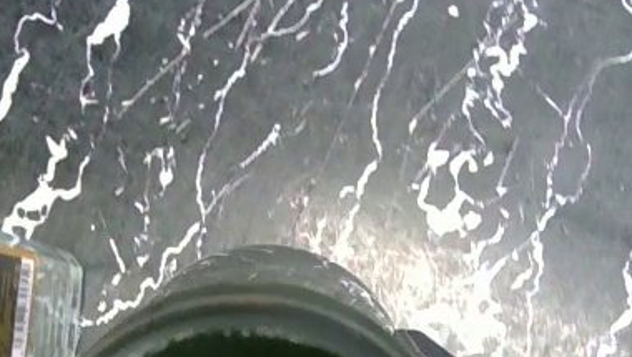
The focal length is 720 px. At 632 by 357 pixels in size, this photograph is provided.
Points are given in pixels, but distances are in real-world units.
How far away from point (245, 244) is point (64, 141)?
10.5 cm

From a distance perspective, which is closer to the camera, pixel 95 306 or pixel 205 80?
pixel 95 306

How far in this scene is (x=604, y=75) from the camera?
1.179 ft

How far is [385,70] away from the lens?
361 mm

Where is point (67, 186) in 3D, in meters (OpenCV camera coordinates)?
(-0.123, 0.004, 0.350)

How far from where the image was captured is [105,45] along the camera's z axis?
36.4 cm

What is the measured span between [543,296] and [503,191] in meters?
0.052

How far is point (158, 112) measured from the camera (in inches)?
14.06

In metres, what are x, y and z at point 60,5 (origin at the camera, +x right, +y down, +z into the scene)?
(-0.130, -0.087, 0.369)

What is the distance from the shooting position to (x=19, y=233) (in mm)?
345

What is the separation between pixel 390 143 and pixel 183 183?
0.102 m

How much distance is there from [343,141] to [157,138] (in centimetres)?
9.1

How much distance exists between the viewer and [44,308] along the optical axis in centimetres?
28.8

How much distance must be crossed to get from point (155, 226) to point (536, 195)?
0.598 feet

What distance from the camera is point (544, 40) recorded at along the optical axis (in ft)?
1.191

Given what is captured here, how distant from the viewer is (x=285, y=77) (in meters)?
0.360

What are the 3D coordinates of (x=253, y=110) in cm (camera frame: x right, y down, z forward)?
(-3.1, -3.3, 35.7)

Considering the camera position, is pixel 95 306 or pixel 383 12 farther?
pixel 383 12

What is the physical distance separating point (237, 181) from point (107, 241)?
6.9 centimetres

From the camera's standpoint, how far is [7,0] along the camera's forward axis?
1.213 feet
